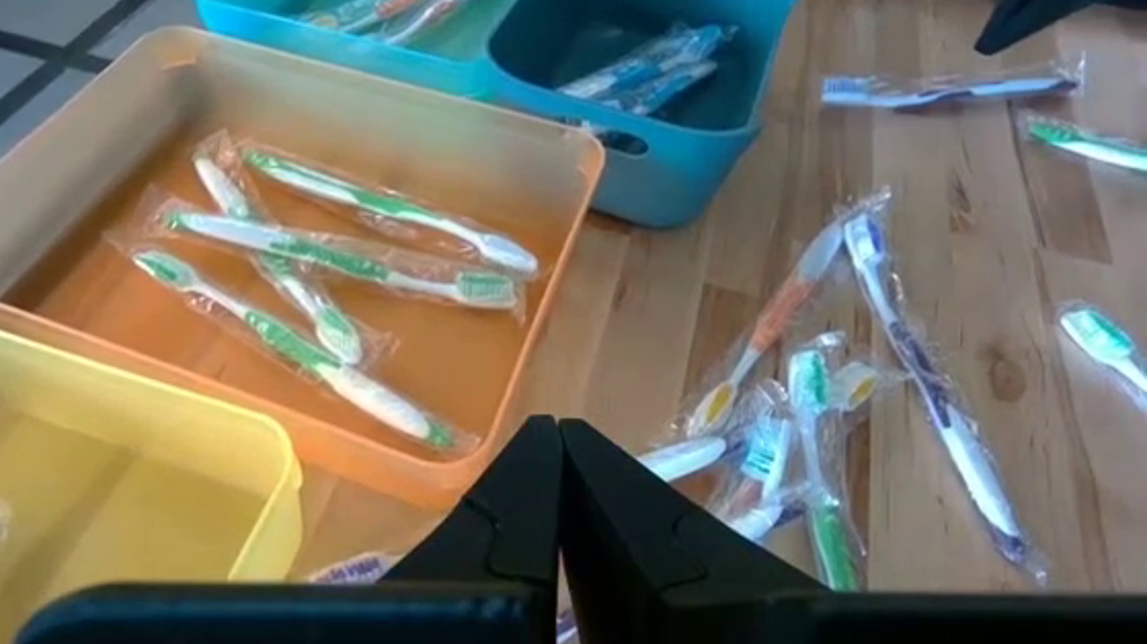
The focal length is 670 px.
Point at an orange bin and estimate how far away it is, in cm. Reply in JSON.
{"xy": [13, 255], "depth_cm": 31.3}
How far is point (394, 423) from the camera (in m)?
0.293
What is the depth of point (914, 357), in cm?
32.5
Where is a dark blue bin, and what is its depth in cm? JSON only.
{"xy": [587, 11], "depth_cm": 45.6}
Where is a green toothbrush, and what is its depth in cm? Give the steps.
Pixel: (475, 288)
Opposite edges: (170, 214), (517, 297)
Span in pixels = √((517 − 170)² + (297 − 214)²) = 357 px
Real span ≈ 18.5 cm
Distance = focal length × real span ÷ span in pixels = 670 × 18.5 ÷ 357 = 34.7 cm
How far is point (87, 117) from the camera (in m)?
0.333
